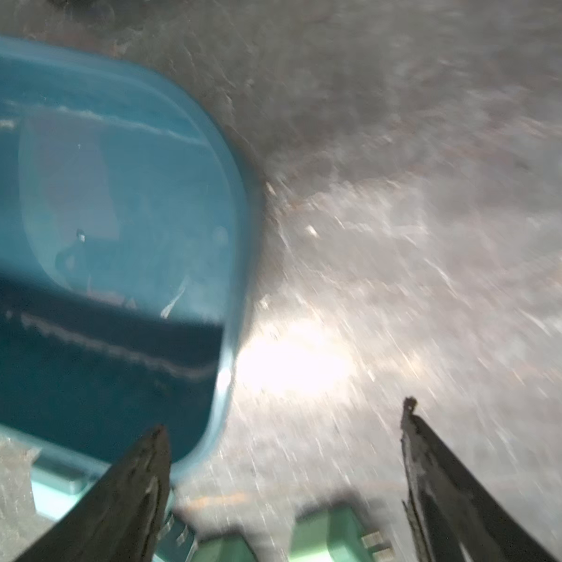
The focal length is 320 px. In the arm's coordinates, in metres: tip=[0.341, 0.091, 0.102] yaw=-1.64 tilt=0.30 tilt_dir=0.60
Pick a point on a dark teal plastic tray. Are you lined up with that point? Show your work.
Dark teal plastic tray: at (49, 209)
Spot straight below the gripper: (314, 332)
Offset right in the image ≈ -0.166 m
Offset up in the image ≈ 0.064 m
Image right, in the arm's axes = (cos(yaw), sin(yaw)) = (cos(-1.64), sin(-1.64)) = (-0.069, -0.998)
Image up, in the arm's axes = (-sin(yaw), cos(yaw)) = (0.998, -0.069)
Move = offset right × image right + offset up × image up = -0.166 × (-0.069, -0.998) + 0.064 × (0.998, -0.069) = (0.075, 0.161) m
Goal = tip + move = (0.341, 0.091) + (0.075, 0.161) = (0.416, 0.252) m
Length of the move = √(0.075² + 0.161²) = 0.178 m
Lined up (within 0.02 m)? 0.178 ≥ 0.02, so no
